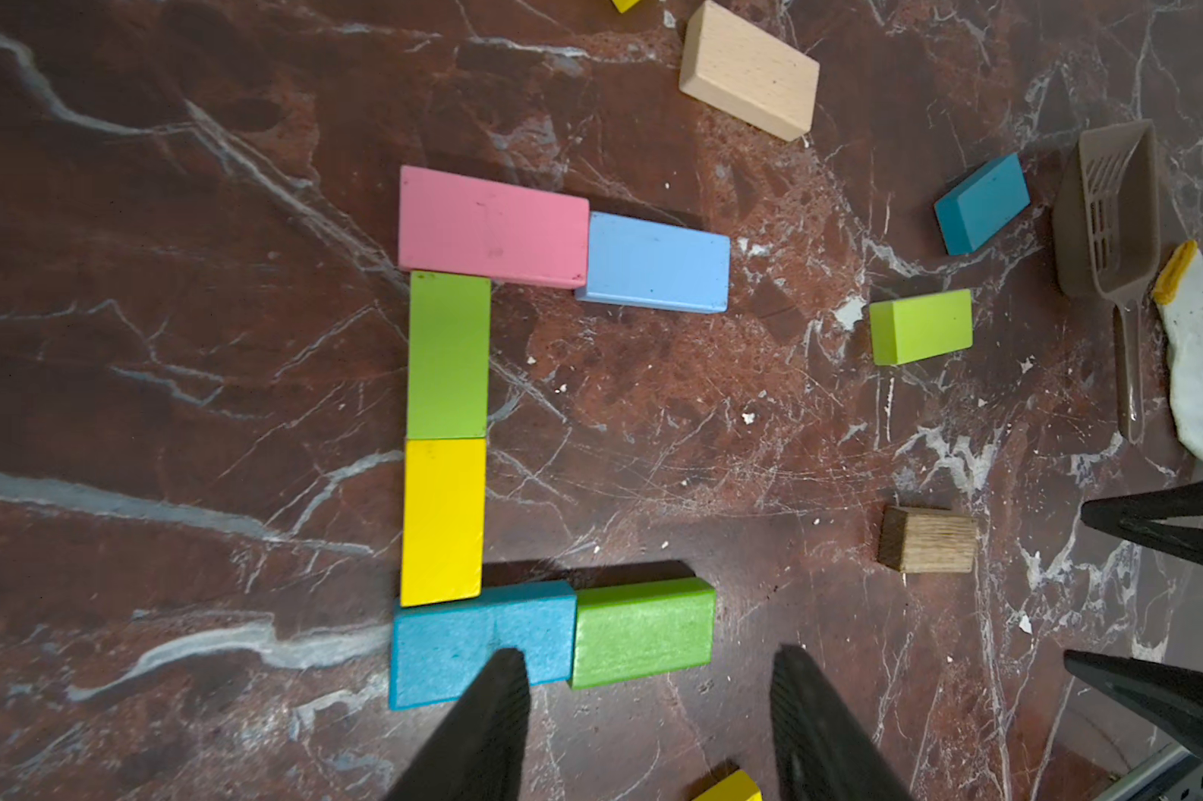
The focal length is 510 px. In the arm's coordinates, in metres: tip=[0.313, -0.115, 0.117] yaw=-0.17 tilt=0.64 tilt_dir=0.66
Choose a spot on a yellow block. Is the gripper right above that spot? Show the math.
Yellow block: pixel (438, 549)
Where the gripper would land: (522, 527)
Error right in the image ~ -0.029 m
Error up in the image ~ 0.000 m
Image right, in the arm's axes = (cos(yaw), sin(yaw)) = (cos(-0.17), sin(-0.17)) = (0.986, -0.169)
Image up, in the arm's axes = (-sin(yaw), cos(yaw)) = (0.169, 0.986)
Move = error right * image right + error up * image up = -0.029 * (0.986, -0.169) + 0.000 * (0.169, 0.986) = (-0.029, 0.005) m
New position = tip + move = (0.313, -0.115) + (-0.029, 0.005) = (0.284, -0.110) m
Length of the move = sqrt((-0.029)**2 + 0.005**2) = 0.029 m
Lined up (within 0.02 m)? 0.029 >= 0.02, so no
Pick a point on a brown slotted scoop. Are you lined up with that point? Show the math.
Brown slotted scoop: pixel (1106, 208)
Where the gripper would land: (522, 527)
Error right in the image ~ 0.408 m
Error up in the image ~ 0.163 m
Image right, in the arm's axes = (cos(yaw), sin(yaw)) = (cos(-0.17), sin(-0.17)) = (0.986, -0.169)
Image up, in the arm's axes = (-sin(yaw), cos(yaw)) = (0.169, 0.986)
Move = error right * image right + error up * image up = 0.408 * (0.986, -0.169) + 0.163 * (0.169, 0.986) = (0.430, 0.092) m
New position = tip + move = (0.313, -0.115) + (0.430, 0.092) = (0.743, -0.023) m
Length of the move = sqrt(0.430**2 + 0.092**2) = 0.440 m
Lined up (within 0.02 m)? 0.440 >= 0.02, so no
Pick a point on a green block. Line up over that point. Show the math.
Green block: pixel (646, 625)
Where the gripper would land: (522, 527)
Error right in the image ~ 0.045 m
Error up in the image ~ -0.038 m
Image right, in the arm's axes = (cos(yaw), sin(yaw)) = (cos(-0.17), sin(-0.17)) = (0.986, -0.169)
Image up, in the arm's axes = (-sin(yaw), cos(yaw)) = (0.169, 0.986)
Move = error right * image right + error up * image up = 0.045 * (0.986, -0.169) + (-0.038) * (0.169, 0.986) = (0.038, -0.045) m
New position = tip + move = (0.313, -0.115) + (0.038, -0.045) = (0.351, -0.160) m
Length of the move = sqrt(0.038**2 + (-0.045)**2) = 0.059 m
Lined up before the move (within 0.02 m)? 0.059 >= 0.02, so no
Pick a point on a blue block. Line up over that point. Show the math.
Blue block: pixel (448, 638)
Where the gripper would land: (522, 527)
Error right in the image ~ -0.027 m
Error up in the image ~ -0.028 m
Image right, in the arm's axes = (cos(yaw), sin(yaw)) = (cos(-0.17), sin(-0.17)) = (0.986, -0.169)
Image up, in the arm's axes = (-sin(yaw), cos(yaw)) = (0.169, 0.986)
Move = error right * image right + error up * image up = -0.027 * (0.986, -0.169) + (-0.028) * (0.169, 0.986) = (-0.031, -0.023) m
New position = tip + move = (0.313, -0.115) + (-0.031, -0.023) = (0.282, -0.138) m
Length of the move = sqrt((-0.031)**2 + (-0.023)**2) = 0.039 m
Lined up before the move (within 0.02 m)? 0.039 >= 0.02, so no
